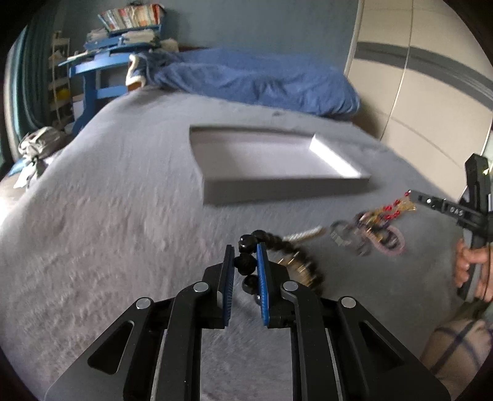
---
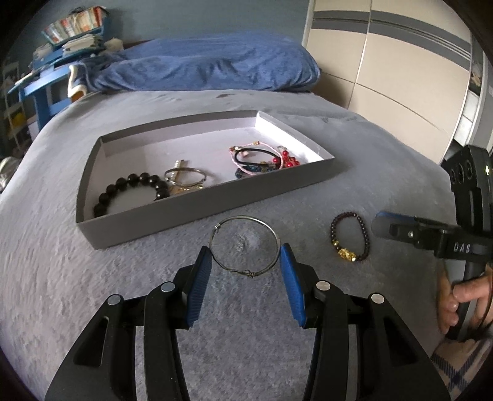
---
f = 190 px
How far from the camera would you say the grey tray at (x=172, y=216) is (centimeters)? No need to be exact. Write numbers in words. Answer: Fifteen centimetres.
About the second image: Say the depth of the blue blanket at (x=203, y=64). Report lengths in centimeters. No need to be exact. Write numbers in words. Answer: Seventy-three centimetres.
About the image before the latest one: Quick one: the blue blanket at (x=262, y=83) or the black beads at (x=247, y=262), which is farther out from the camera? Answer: The blue blanket.
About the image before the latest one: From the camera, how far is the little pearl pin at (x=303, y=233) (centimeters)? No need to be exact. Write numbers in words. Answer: Twenty centimetres.
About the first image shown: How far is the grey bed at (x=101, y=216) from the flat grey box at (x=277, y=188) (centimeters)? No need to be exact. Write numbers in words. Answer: Twenty-one centimetres.
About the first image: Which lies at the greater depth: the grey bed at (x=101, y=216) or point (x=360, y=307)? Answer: The grey bed at (x=101, y=216).
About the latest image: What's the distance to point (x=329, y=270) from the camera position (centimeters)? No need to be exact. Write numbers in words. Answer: Fourteen centimetres.
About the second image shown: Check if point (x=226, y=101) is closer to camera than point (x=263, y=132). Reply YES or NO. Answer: NO.
